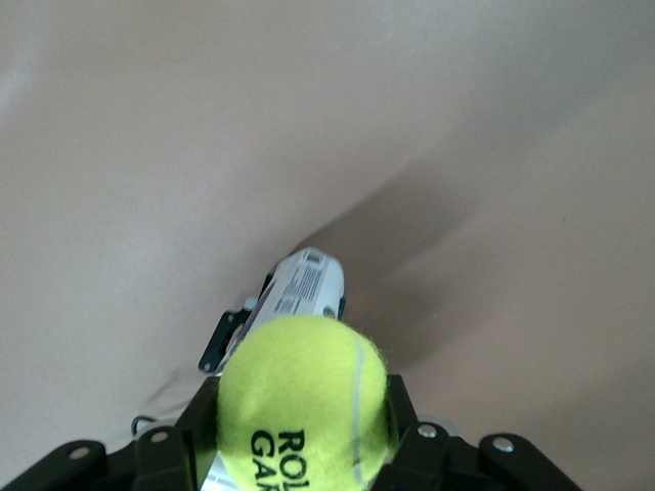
(1) point (261, 46) further from lens than point (120, 423)
Solution: no
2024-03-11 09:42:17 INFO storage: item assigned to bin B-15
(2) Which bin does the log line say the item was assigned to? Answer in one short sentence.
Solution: The item was assigned to bin B-15.
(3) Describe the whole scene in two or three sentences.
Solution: A yellow-green tennis ball with black lettering sits between black gripper parts at the bottom of the view. Just beyond it is a white, rounded object with small printed text and a black bracket-like part beside it. The rest of the view is a plain, pale beige-grey surface with soft shadows.
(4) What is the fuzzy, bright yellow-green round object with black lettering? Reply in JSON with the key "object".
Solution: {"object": "tennis ball"}
(5) How far is point (94, 211) from where the picture was taken? Measure in cm.
Solution: 41.2 centimeters
(6) Is point (442, 136) or is point (470, 388) the farther one from the camera?
Solution: point (470, 388)
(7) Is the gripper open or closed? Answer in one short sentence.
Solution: The gripper is partly open, with its fingers on either side of a ball.
(8) farther from camera: the tennis ball located at (304, 393) or point (50, 229)?
Solution: point (50, 229)
